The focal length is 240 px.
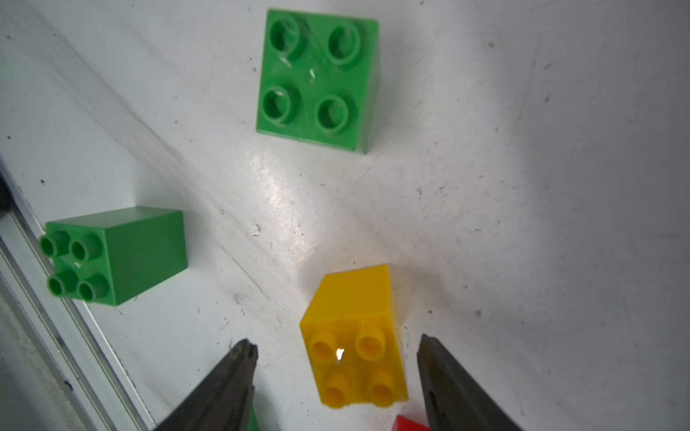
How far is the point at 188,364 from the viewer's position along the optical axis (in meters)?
0.148

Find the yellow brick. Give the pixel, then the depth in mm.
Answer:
(355, 336), 79 mm

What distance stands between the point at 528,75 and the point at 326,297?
0.109 meters

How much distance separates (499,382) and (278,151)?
14.4 cm

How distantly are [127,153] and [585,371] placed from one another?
240 millimetres

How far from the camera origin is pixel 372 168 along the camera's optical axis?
10.6cm

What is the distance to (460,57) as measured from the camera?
0.092 m

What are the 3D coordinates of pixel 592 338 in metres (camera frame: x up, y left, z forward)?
(-0.048, -0.108, 0.102)

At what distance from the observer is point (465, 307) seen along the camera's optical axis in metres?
0.109

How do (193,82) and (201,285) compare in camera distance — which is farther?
(201,285)

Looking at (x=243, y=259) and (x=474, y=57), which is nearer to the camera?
(x=474, y=57)

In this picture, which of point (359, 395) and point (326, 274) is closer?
point (359, 395)

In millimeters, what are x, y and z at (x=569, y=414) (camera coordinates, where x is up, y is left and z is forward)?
(-84, -106, 109)

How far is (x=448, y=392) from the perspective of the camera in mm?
69

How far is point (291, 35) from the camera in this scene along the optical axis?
68 mm

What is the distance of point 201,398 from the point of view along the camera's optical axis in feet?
0.220

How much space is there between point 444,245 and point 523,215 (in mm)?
32

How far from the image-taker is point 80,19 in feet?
0.394
